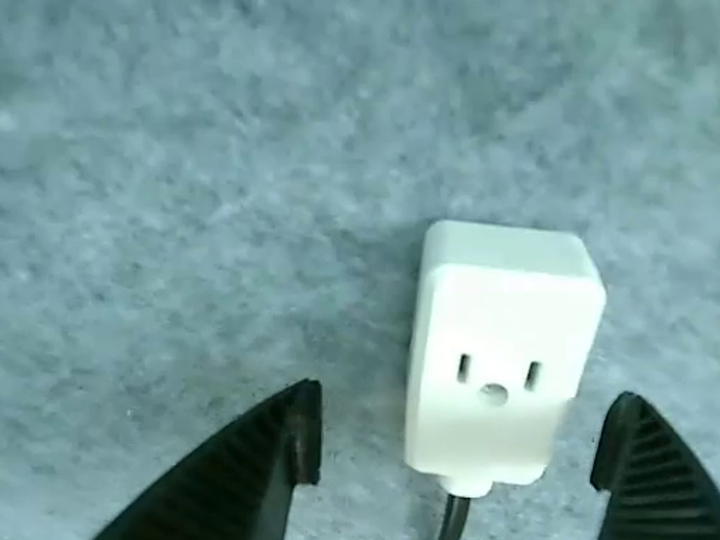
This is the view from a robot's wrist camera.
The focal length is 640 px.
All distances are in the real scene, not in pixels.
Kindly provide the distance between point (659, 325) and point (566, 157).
roughly 1.7 inches
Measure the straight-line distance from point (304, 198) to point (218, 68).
Approximately 1.1 inches.
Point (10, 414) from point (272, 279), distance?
Roughly 3.1 inches in a straight line.
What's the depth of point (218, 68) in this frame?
Estimated at 4.5 inches.
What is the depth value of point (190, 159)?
Point (190, 159) sits about 4.9 inches away.
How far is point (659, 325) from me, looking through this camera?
The camera is 5.1 inches from point (659, 325).
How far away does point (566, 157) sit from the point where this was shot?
About 4.6 inches from the camera.
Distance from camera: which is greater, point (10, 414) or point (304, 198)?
Looks like point (10, 414).
